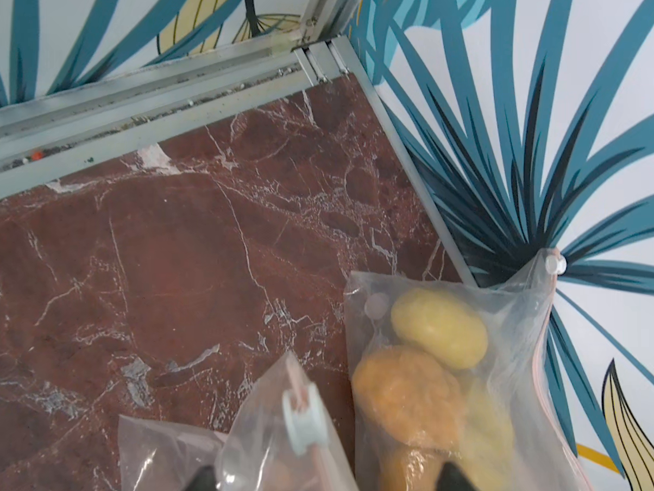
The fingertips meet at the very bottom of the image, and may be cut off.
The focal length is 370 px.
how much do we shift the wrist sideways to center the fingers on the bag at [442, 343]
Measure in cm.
8.7cm right

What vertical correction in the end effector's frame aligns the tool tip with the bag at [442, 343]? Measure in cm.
8.2cm down

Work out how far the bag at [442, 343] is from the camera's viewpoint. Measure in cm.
approx. 27.5cm

